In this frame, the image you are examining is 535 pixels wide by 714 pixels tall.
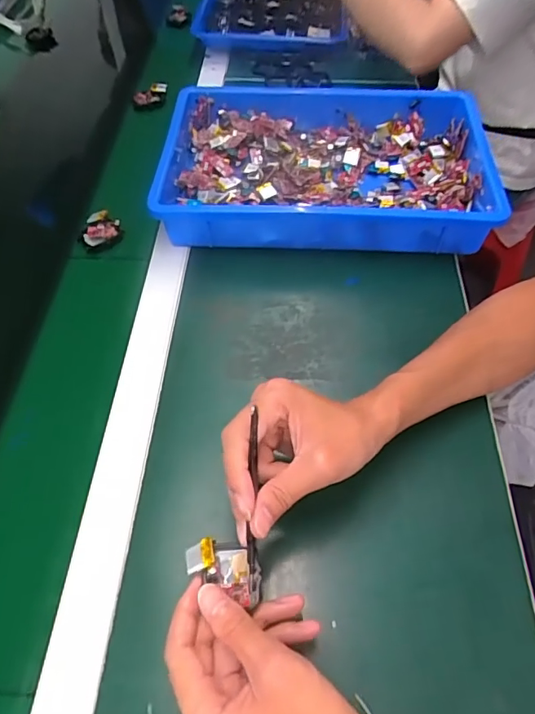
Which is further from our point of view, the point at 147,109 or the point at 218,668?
the point at 147,109

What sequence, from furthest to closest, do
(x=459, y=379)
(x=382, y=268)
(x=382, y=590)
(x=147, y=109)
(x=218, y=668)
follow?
(x=147, y=109)
(x=382, y=268)
(x=459, y=379)
(x=382, y=590)
(x=218, y=668)

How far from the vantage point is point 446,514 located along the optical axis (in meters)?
0.400

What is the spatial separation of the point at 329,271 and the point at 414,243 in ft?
0.320

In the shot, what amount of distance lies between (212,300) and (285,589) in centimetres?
28.0

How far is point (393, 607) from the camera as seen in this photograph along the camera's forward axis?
1.198 feet

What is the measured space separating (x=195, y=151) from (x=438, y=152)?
0.306m

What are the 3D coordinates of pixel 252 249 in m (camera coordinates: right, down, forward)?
(-0.017, -0.121, 0.569)

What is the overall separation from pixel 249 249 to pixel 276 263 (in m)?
0.034

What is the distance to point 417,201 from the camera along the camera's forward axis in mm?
571

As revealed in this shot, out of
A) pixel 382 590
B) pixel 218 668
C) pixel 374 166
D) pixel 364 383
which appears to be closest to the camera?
pixel 218 668

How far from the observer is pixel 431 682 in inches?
13.38

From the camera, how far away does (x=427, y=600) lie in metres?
0.368

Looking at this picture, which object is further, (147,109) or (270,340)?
(147,109)

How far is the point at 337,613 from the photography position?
1.194 ft

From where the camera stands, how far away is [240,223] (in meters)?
0.530

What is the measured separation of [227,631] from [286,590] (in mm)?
80

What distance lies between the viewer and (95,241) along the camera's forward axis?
0.583 meters

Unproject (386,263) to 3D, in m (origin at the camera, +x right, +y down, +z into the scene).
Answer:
(0.132, -0.103, 0.559)

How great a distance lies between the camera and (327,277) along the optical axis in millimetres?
551

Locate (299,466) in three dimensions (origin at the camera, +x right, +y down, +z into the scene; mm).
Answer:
(21, 72, 335)

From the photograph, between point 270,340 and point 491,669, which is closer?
point 491,669

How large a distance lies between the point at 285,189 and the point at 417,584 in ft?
1.407
